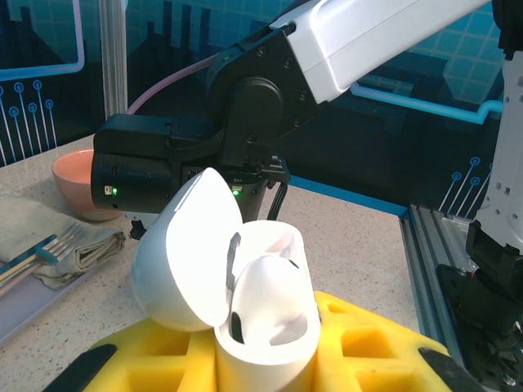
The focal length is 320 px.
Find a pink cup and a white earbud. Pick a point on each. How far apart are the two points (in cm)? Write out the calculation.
Pink cup: pixel (71, 167), depth ≈ 46.9 cm
White earbud: pixel (271, 287), depth ≈ 6.2 cm
Offset across the image ≈ 29.0 cm
Depth offset = 46.9 - 6.2 = 40.7 cm
Distance = sqrt(offset across the image^2 + depth offset^2) = sqrt(29.0^2 + 40.7^2) = 50.0 cm
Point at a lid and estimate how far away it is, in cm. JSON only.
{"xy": [206, 220], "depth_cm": 7.5}
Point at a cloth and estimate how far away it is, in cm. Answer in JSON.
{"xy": [28, 222], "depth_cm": 40.6}
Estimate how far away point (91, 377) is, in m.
0.053
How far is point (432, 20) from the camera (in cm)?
19.8
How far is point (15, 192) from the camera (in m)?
0.438
